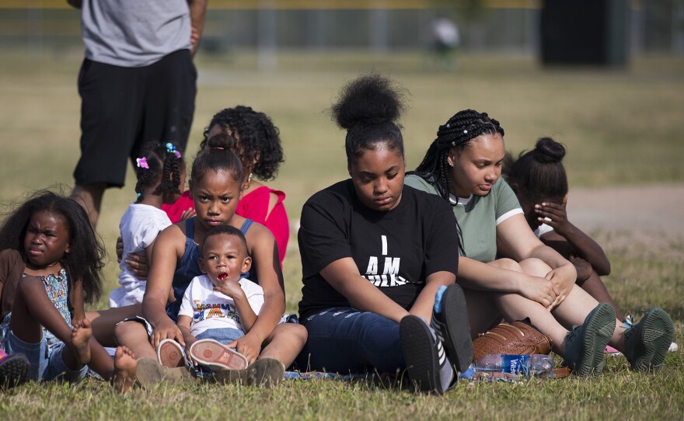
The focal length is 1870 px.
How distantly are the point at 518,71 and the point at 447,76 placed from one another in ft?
19.1

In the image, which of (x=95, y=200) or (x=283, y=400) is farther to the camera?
(x=95, y=200)

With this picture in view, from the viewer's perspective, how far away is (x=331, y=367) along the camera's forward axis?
27.0 ft

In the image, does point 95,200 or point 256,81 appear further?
point 256,81

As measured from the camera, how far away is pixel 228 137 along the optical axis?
9633mm

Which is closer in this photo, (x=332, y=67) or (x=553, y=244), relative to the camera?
(x=553, y=244)

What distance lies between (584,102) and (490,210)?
1413 inches

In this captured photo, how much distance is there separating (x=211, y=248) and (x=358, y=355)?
824mm

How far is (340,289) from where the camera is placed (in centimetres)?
803

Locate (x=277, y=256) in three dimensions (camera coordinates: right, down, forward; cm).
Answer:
(-30, 21, 870)

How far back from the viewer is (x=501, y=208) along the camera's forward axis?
30.3 ft

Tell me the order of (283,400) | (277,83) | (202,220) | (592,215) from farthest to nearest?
1. (277,83)
2. (592,215)
3. (202,220)
4. (283,400)

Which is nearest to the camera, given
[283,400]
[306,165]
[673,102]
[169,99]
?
[283,400]

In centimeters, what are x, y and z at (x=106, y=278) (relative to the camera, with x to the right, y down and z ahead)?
(-171, 49, 1359)

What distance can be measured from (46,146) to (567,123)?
12022 mm

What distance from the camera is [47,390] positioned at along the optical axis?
24.4 feet

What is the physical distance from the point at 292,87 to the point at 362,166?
1694 inches

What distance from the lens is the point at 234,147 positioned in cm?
993

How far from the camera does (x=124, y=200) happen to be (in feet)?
74.2

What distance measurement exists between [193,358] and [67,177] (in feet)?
62.5

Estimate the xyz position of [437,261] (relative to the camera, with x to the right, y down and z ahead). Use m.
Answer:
(0.42, 0.23, 8.27)

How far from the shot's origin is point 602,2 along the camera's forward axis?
67.1 m

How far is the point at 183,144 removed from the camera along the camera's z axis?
12250mm
